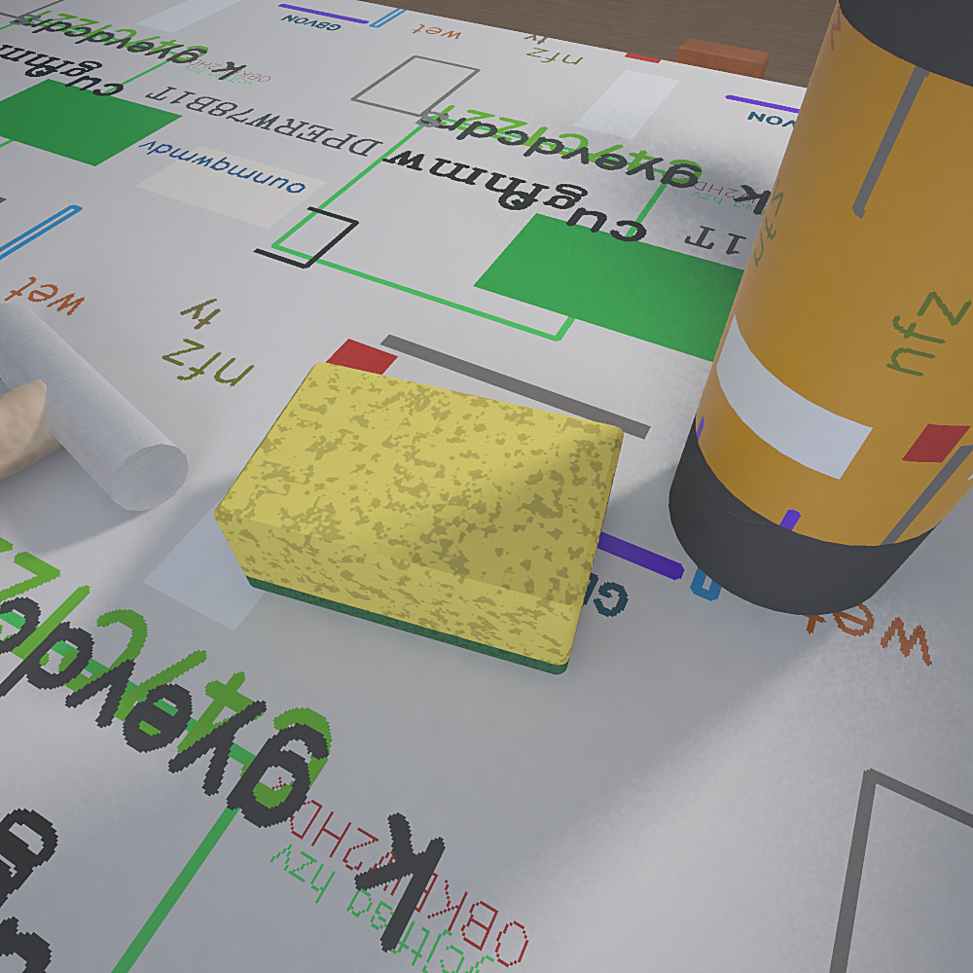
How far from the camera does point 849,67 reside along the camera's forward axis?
122mm

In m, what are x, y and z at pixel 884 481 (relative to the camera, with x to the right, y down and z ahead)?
(0.095, -0.001, 0.164)

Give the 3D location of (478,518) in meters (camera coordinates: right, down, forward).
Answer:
(-0.002, 0.009, 0.191)

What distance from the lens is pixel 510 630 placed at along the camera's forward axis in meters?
0.190

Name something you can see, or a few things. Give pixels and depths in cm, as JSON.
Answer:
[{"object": "sponge", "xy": [427, 512], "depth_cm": 19.2}]

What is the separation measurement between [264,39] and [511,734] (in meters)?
0.531

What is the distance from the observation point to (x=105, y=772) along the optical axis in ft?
0.614

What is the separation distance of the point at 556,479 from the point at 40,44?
554 mm

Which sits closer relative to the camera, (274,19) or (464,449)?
(464,449)

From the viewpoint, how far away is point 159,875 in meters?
0.172

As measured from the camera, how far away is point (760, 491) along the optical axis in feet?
0.611

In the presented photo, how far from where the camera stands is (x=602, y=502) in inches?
7.67

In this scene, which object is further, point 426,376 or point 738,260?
point 738,260

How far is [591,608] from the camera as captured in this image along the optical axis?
21.8 cm

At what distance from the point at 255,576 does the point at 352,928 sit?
100 millimetres

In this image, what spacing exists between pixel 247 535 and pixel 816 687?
0.559 ft

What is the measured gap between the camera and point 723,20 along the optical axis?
2.514 m

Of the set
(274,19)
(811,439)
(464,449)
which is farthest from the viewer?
(274,19)
